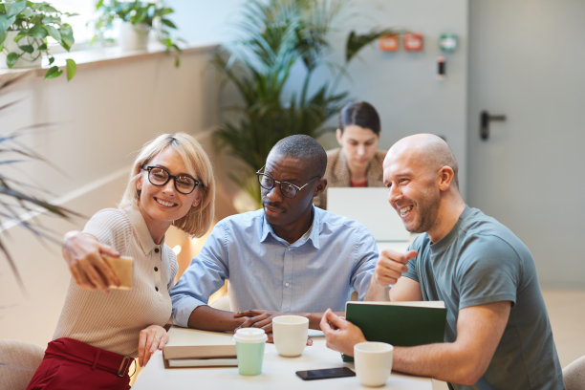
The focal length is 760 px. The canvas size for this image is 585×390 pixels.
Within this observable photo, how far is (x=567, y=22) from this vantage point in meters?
5.54

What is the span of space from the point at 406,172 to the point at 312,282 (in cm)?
61

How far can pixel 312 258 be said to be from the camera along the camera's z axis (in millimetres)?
2549

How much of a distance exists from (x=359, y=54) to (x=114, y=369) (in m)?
4.05

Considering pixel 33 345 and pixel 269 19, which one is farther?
pixel 269 19

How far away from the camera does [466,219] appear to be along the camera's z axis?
210 cm

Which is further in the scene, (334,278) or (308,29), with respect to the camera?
(308,29)

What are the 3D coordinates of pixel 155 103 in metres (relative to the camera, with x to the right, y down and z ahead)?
(-0.84, -0.56, 4.64)

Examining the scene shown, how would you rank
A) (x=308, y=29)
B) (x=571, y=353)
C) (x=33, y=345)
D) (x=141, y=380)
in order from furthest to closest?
(x=308, y=29) → (x=571, y=353) → (x=33, y=345) → (x=141, y=380)

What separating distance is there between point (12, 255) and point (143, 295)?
82 cm

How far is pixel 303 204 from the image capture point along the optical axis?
100.0 inches

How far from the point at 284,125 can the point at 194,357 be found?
12.1ft

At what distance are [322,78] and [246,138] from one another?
0.78 meters

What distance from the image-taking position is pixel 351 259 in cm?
254

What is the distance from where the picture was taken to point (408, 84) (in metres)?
5.75

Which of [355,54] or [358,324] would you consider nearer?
[358,324]

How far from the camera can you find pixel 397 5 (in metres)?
5.66

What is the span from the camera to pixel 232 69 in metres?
5.96

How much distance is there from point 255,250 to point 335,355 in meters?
0.65

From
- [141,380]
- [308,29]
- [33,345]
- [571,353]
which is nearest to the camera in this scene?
[141,380]

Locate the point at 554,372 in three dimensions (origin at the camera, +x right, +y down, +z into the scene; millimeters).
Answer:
(718, 486, 2070)

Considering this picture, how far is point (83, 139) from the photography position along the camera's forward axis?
3572mm

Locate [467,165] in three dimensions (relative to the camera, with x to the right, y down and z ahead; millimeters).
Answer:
(1344, -223, 5793)
